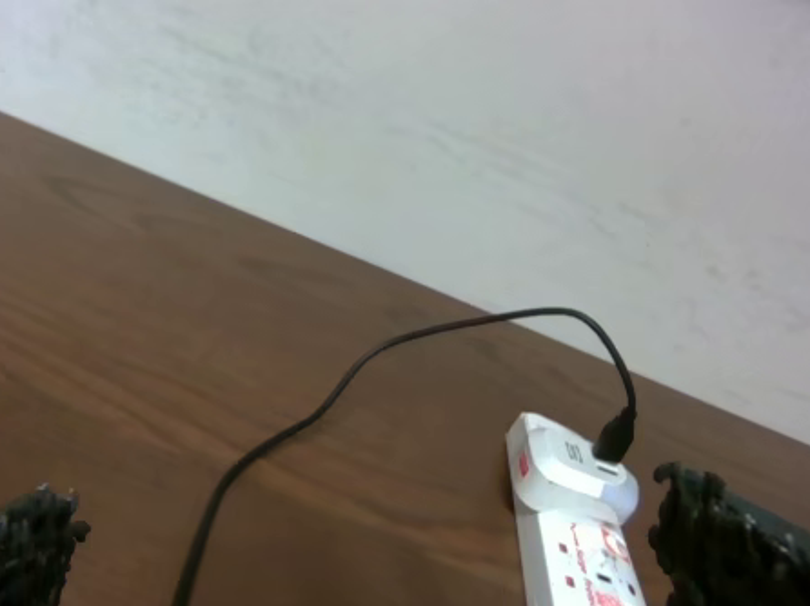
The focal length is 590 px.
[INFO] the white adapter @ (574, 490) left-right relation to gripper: Right.
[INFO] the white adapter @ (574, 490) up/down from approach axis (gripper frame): Down by 15.5 cm.
